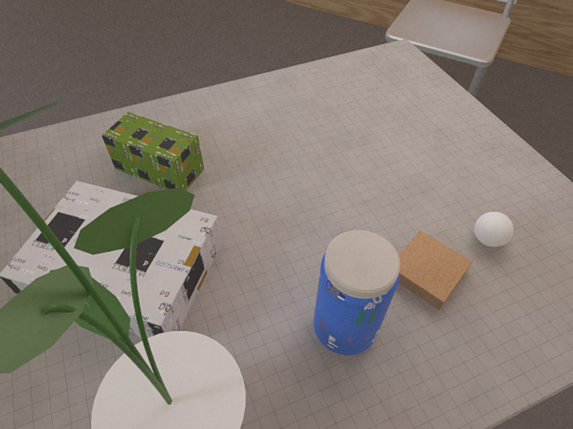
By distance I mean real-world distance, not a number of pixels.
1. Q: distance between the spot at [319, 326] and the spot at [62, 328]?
approx. 339 mm
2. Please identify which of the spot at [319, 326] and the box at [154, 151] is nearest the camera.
the spot at [319, 326]
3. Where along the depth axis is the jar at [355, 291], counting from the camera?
approx. 410 mm
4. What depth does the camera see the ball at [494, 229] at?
approx. 593 mm
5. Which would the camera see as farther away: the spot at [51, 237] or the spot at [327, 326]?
the spot at [327, 326]
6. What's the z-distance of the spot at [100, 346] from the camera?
approx. 528 mm
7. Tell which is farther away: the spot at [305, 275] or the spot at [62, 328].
the spot at [305, 275]
